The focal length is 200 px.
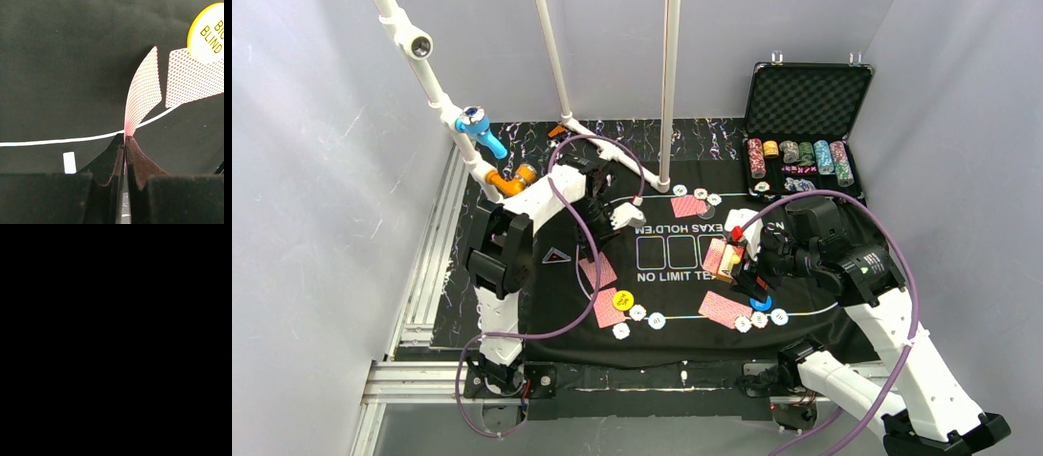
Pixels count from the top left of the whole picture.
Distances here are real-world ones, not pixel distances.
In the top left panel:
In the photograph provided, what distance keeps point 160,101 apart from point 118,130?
0.173 ft

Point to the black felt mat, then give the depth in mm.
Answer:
(27, 70), 150 mm

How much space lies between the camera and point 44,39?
0.140 m

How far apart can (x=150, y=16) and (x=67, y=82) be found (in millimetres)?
81

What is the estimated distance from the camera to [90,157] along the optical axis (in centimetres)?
22.4

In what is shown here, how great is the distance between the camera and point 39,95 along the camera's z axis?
164 millimetres

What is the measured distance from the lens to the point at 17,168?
0.204 metres

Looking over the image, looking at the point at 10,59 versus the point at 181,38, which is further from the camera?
the point at 181,38

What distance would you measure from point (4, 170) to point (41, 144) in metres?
0.046

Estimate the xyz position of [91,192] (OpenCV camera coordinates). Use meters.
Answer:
(-0.004, 0.015, 0.036)

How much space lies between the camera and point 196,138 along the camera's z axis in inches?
10.23

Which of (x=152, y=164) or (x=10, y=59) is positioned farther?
(x=10, y=59)

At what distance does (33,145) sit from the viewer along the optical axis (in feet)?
0.632

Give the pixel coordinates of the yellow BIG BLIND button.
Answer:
[213,27]

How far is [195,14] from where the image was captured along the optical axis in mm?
156

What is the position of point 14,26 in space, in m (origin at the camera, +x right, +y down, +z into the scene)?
(-0.061, -0.054, 0.132)

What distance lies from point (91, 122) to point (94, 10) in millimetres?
97

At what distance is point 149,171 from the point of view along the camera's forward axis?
0.079 meters

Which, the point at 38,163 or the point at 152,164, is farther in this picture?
the point at 38,163
